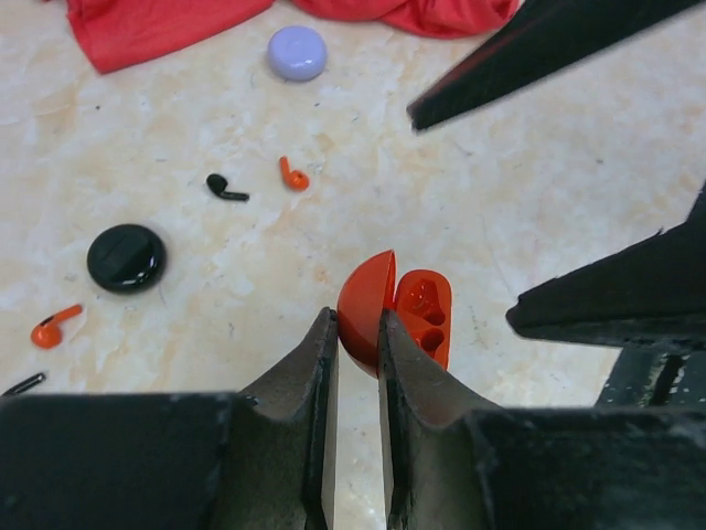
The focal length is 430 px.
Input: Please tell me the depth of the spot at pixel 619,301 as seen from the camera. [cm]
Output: approximately 9.6 cm
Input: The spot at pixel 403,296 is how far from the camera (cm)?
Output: approximately 15.7 cm
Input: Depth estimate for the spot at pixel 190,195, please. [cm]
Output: approximately 31.9 cm
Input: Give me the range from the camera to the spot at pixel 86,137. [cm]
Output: approximately 32.6 cm
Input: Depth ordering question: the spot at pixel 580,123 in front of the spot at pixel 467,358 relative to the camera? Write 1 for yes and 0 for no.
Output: 0
